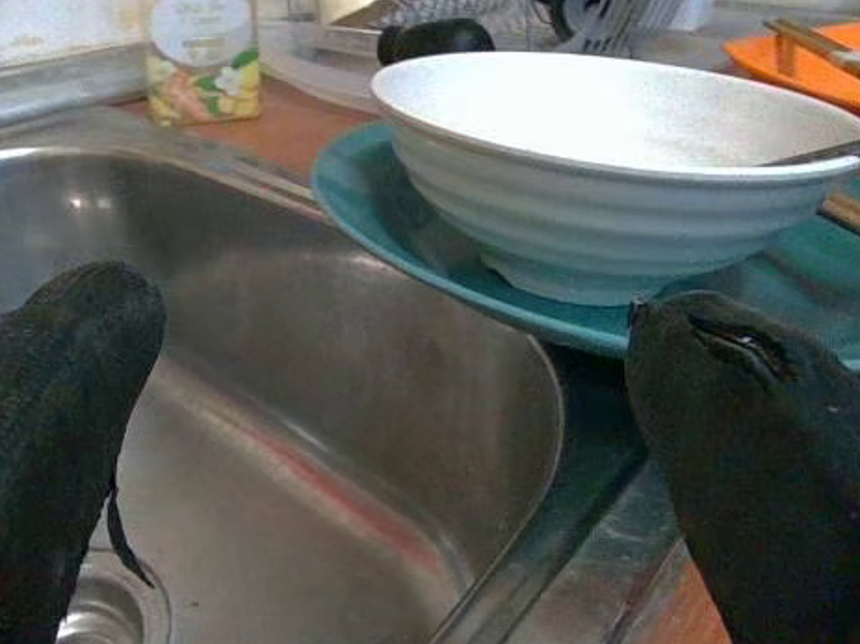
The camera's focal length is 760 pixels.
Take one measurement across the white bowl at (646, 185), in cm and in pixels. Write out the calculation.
Real size: about 12.0 cm
Opposite edges: (401, 162), (819, 202)
Apparent size = sqrt((819 - 401)^2 + (202 - 162)^2) = 420 px
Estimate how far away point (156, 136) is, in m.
0.47
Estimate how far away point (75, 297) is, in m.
0.08
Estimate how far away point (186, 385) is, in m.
0.47
